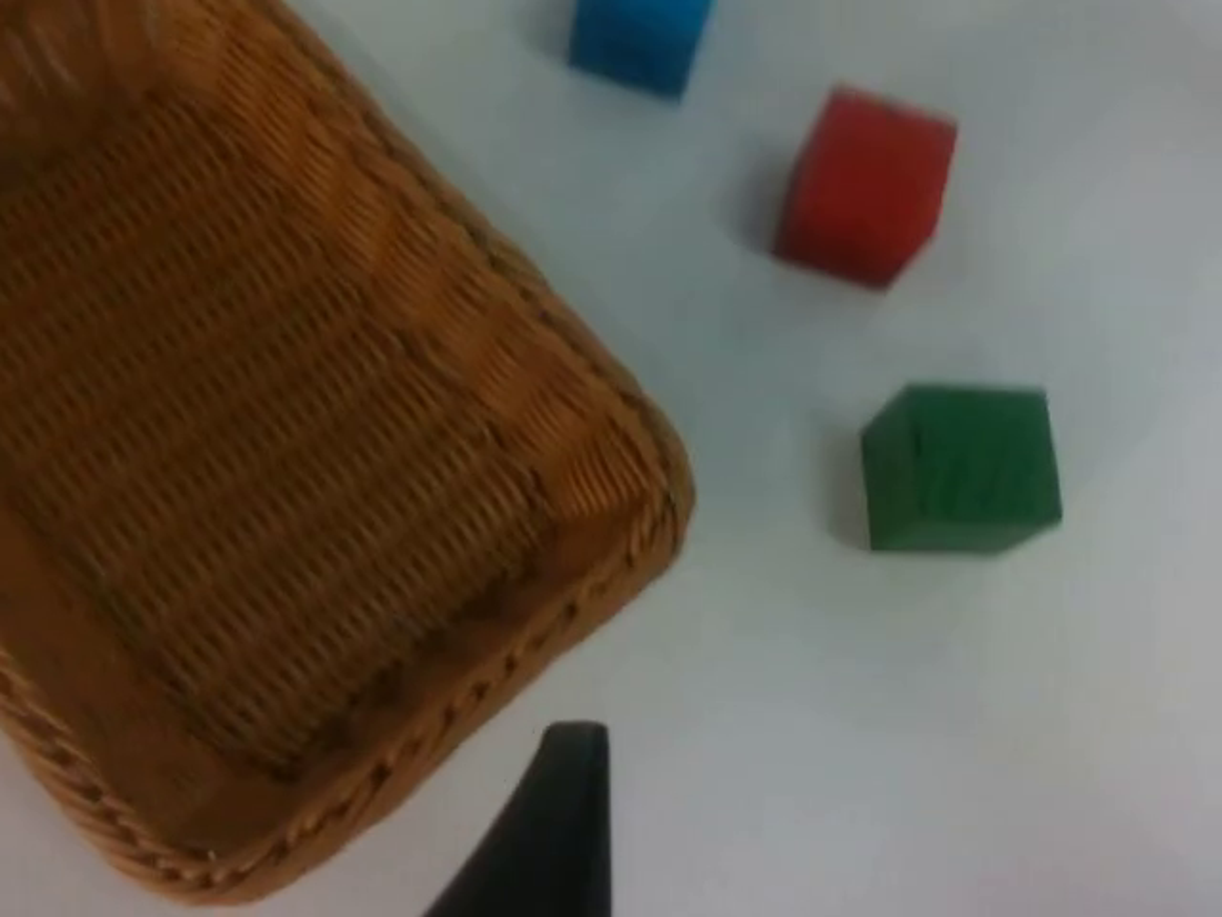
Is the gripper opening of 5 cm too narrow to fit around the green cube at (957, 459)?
Yes.
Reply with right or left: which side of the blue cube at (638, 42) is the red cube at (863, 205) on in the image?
Right.
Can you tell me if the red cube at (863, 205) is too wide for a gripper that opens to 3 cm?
Yes.
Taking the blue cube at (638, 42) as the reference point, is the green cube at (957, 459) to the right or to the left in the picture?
Right.
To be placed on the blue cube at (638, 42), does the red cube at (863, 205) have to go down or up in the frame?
Up.
